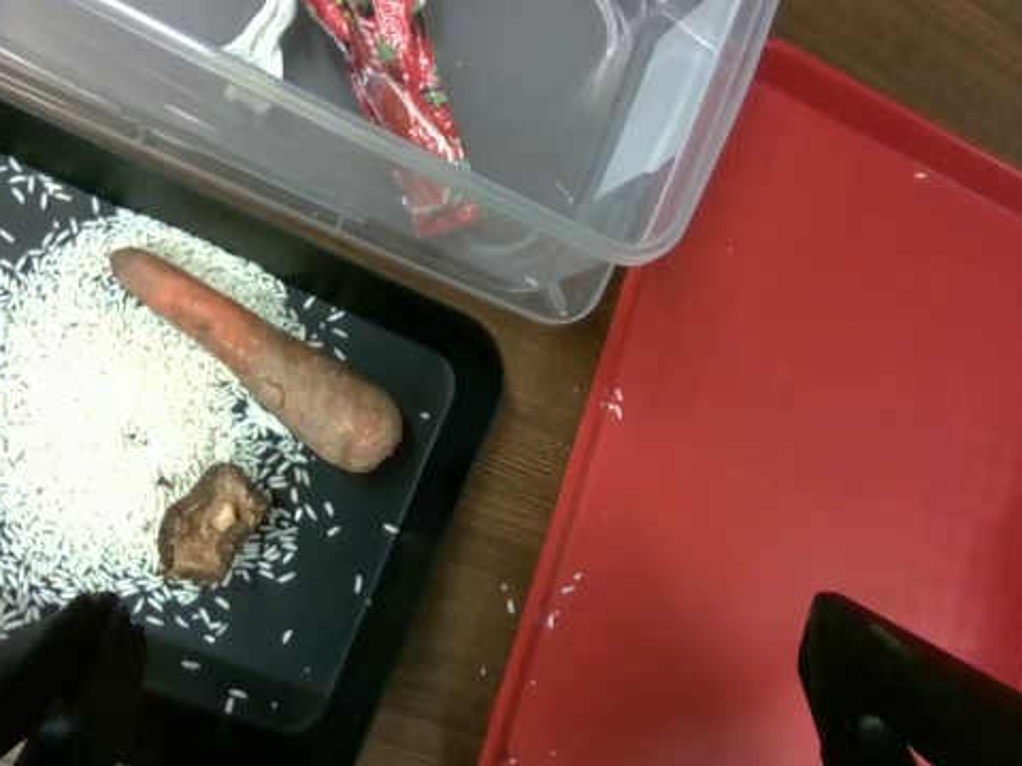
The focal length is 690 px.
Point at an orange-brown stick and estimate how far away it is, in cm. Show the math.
Location: (331, 405)
Opposite edges: (121, 282), (392, 448)
Span in pixels = sqrt((392 - 121)^2 + (448 - 282)^2) = 318 px
Actual span: about 12.2 cm
Distance from the camera = focal length * actual span / span in pixels = 690 * 12.2 / 318 = 26.5 cm
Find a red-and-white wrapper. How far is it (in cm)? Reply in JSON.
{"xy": [401, 52], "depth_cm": 29.1}
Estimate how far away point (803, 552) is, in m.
0.336
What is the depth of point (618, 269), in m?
0.324
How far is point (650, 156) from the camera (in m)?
0.253
